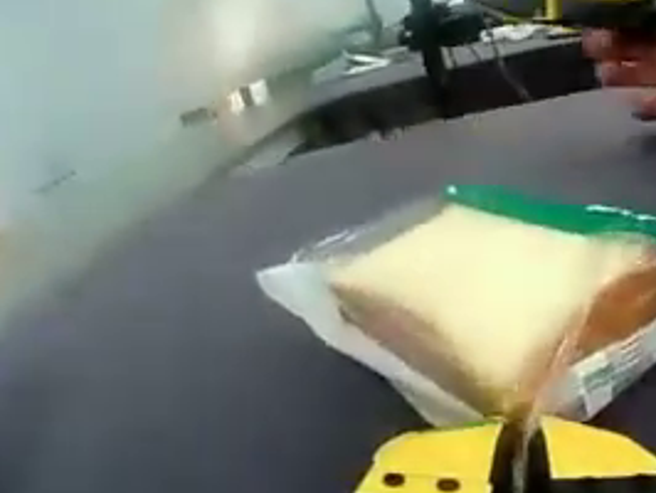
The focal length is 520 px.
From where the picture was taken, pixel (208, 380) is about 22.9 centimetres away.
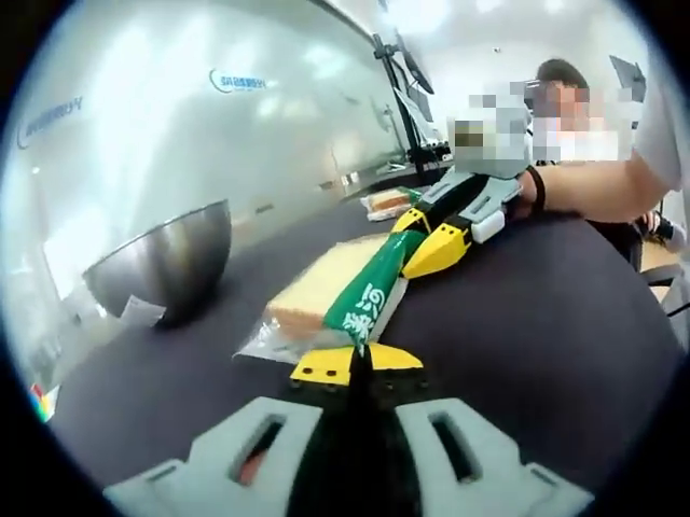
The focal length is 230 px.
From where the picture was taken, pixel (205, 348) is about 18.0 centimetres away.
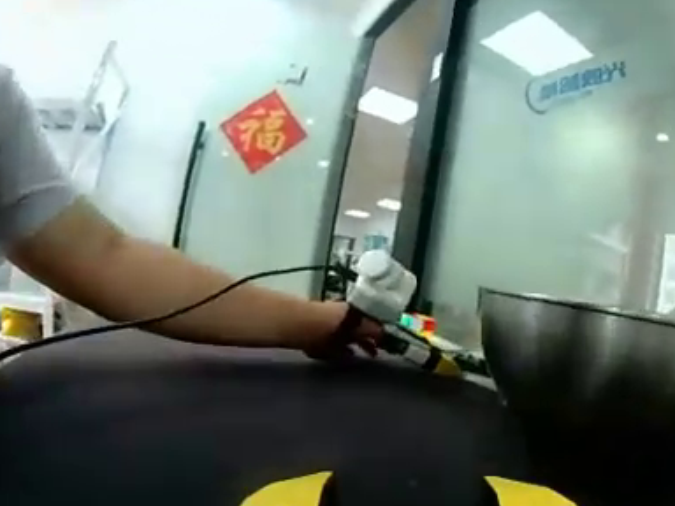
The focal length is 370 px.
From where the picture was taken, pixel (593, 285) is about 44.5 centimetres away.
